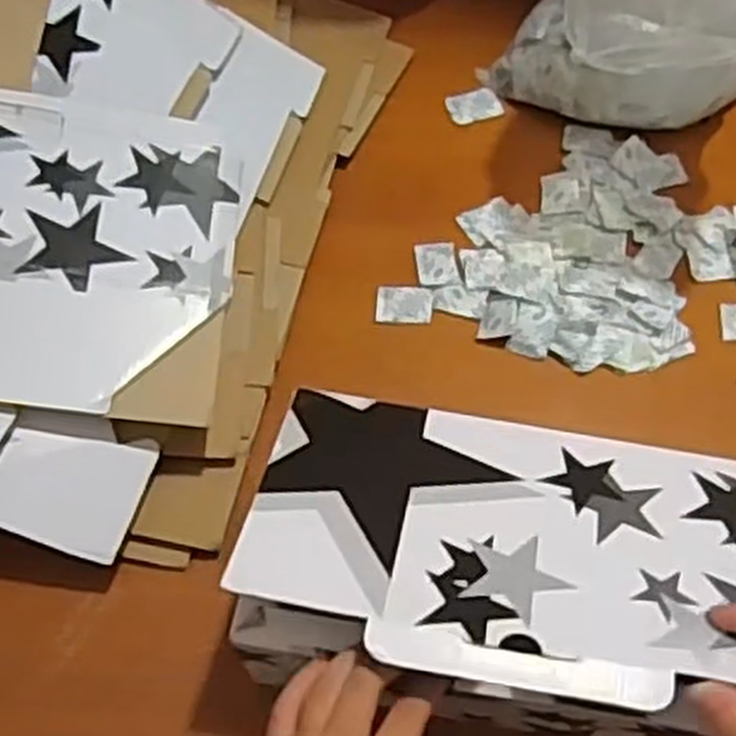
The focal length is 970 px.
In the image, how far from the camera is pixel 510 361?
2.202 feet

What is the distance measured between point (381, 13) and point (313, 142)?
0.162m

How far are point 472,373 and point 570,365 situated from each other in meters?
0.069

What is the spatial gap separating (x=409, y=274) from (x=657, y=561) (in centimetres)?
30.9

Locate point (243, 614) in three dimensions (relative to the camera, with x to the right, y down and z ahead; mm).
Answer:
(-62, 125, 488)

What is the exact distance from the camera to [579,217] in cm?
72.2

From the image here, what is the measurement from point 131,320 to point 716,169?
461 mm

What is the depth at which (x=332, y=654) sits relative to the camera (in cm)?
46.5

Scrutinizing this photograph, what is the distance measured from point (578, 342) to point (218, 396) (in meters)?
0.247

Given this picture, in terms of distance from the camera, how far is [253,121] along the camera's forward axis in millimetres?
721

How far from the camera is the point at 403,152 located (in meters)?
0.759

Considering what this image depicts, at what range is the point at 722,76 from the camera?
29.13 inches

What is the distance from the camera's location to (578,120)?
2.536 feet

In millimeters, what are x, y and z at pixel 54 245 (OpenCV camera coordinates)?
(-185, -72, 598)

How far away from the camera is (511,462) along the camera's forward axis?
51.5 cm

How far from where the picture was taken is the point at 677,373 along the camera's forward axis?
26.30 inches

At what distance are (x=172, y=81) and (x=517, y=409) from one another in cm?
33.1

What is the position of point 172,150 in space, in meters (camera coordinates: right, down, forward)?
(-0.122, -0.137, 0.635)
